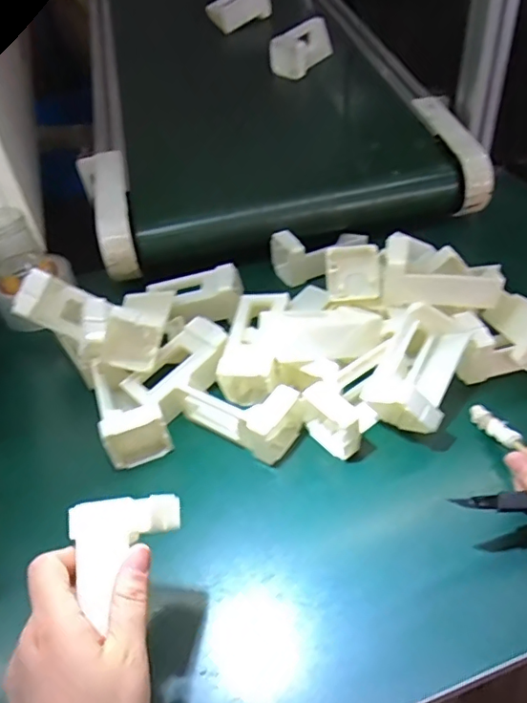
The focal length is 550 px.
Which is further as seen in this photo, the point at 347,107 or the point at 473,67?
the point at 347,107

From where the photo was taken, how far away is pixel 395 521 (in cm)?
43.6

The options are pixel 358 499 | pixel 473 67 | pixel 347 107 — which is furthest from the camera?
pixel 347 107

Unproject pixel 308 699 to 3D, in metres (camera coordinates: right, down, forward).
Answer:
(0.029, 0.226, 0.356)

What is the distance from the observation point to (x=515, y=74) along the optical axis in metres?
0.921

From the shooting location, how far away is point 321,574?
0.410 meters

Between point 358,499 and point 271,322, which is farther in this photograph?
point 271,322

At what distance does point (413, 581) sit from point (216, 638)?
5.85 inches

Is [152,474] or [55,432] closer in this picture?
[152,474]

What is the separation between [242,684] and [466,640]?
0.154 m

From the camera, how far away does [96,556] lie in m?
0.320

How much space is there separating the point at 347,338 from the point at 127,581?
0.310 m

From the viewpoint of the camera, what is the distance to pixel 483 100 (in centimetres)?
71.9

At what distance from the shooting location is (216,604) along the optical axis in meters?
0.402

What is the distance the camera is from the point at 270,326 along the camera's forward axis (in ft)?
1.727

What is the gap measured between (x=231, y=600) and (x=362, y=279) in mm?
320

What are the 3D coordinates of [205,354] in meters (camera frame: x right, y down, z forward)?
(-0.055, 0.003, 0.526)

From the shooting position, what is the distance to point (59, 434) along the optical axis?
0.763 meters

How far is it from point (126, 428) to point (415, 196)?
0.440 meters

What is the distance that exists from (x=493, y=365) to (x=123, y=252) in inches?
16.18

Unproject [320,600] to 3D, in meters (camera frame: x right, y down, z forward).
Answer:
(0.041, 0.180, 0.398)

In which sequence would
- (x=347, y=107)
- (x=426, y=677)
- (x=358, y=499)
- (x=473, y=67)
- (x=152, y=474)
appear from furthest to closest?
(x=347, y=107)
(x=473, y=67)
(x=152, y=474)
(x=358, y=499)
(x=426, y=677)

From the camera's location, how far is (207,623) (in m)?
0.394
